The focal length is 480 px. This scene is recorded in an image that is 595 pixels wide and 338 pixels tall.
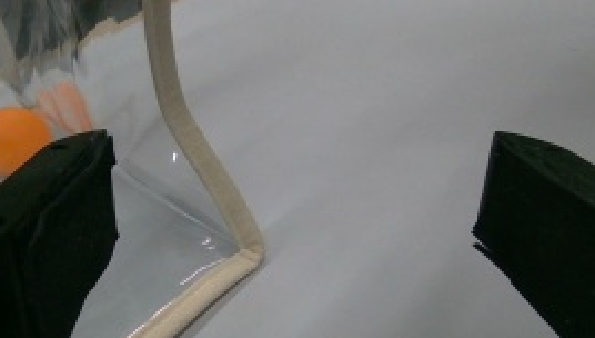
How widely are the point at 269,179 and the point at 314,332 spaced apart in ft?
0.297

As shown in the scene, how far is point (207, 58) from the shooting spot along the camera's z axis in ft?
1.219

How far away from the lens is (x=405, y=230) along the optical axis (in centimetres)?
20.1

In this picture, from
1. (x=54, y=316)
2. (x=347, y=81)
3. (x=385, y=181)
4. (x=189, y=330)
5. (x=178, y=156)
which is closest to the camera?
(x=54, y=316)

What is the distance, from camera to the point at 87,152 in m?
0.091

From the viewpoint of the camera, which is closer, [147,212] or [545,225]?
[545,225]

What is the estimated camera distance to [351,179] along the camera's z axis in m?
0.231

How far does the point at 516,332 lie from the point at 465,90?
0.536ft

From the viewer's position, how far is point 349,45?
359 millimetres

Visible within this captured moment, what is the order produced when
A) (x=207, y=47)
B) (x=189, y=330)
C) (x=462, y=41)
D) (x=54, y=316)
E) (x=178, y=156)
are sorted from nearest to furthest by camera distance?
(x=54, y=316) → (x=189, y=330) → (x=178, y=156) → (x=462, y=41) → (x=207, y=47)

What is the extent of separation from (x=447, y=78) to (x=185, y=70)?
18.8cm

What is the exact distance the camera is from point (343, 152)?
0.250 metres

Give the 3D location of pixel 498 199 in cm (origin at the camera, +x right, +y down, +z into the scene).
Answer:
(3.7, 0.6, 9.2)

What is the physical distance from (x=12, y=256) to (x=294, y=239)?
0.471ft

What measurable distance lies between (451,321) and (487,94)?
15.8 centimetres

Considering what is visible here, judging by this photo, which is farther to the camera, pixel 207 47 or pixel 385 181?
pixel 207 47

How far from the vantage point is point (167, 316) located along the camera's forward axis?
6.67 inches

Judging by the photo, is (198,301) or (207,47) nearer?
(198,301)

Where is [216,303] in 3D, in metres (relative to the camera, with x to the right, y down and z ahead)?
(-0.031, 0.050, 0.180)

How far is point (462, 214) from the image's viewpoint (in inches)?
8.06

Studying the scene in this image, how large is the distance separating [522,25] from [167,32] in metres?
0.284

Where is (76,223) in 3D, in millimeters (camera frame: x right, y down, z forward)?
(-39, 10, 83)

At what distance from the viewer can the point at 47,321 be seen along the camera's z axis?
0.241 feet
